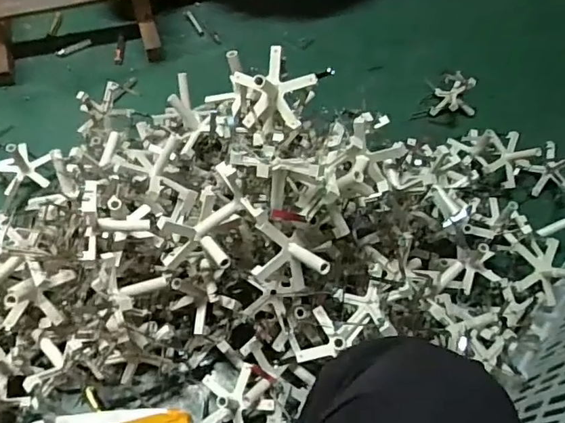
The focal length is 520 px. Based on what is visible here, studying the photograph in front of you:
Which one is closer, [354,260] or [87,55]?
[354,260]

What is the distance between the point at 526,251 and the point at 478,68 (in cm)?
43.0

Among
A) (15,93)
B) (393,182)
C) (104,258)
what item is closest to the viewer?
(104,258)

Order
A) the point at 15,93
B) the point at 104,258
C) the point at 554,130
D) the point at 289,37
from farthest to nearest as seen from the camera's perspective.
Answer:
the point at 289,37
the point at 15,93
the point at 554,130
the point at 104,258

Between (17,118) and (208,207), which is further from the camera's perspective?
(17,118)

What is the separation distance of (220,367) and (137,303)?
0.568 ft

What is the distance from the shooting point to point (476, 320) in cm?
76.4

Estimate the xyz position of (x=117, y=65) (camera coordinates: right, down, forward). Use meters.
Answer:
(-0.358, -0.316, 1.111)

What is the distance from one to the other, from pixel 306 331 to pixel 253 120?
0.315 metres

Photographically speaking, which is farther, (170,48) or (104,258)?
(170,48)

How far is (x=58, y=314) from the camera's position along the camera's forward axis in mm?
677

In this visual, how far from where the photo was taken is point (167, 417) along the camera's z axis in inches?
25.06

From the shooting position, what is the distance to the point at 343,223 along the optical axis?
2.076 feet

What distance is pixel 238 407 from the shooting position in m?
0.722

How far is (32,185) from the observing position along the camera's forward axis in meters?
0.913

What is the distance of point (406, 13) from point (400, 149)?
67.9 cm

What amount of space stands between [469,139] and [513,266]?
10.41 inches

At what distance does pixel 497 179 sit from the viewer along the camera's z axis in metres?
0.977

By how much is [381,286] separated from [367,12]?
728mm

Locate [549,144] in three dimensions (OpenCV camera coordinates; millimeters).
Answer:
(502, -126, 964)

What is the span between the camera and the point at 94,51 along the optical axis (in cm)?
112.2

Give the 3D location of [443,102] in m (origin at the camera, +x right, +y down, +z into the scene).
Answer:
(0.335, -0.227, 1.066)

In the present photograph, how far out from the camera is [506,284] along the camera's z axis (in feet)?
2.722
